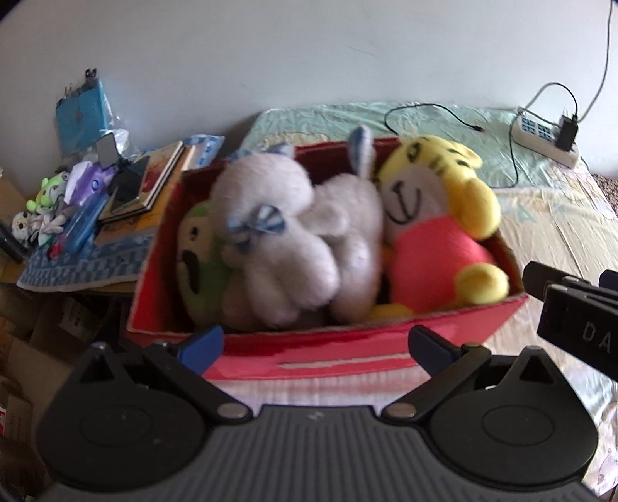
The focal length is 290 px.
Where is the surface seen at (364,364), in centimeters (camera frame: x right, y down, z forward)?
(3.9, 9.1, 22.9)

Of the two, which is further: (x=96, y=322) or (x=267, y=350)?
(x=96, y=322)

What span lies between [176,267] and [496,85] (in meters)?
0.738

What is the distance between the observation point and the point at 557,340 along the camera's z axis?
8.6 centimetres

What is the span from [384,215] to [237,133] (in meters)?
0.591

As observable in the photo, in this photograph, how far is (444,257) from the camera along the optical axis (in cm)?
19.4

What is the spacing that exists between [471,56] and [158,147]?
849mm

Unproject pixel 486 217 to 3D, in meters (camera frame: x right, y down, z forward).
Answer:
(0.122, -0.028, 0.183)

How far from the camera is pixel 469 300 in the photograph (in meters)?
0.163

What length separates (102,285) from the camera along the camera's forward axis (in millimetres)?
389

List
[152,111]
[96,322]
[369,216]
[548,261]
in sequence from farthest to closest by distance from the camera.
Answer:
1. [96,322]
2. [152,111]
3. [548,261]
4. [369,216]

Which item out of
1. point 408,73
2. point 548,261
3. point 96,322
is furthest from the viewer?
point 96,322

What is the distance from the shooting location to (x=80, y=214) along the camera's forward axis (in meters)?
0.461

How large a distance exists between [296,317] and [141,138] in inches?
31.43

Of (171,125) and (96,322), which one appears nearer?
(171,125)

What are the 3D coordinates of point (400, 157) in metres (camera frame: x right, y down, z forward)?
(0.071, -0.086, 0.234)

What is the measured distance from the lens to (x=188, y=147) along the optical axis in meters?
0.568

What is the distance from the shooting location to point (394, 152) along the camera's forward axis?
25.1 centimetres

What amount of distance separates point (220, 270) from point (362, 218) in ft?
0.397

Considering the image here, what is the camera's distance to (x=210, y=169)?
28.0 centimetres

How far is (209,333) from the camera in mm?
116

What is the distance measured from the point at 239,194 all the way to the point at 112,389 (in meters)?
0.146

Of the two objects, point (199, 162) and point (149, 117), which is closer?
point (199, 162)
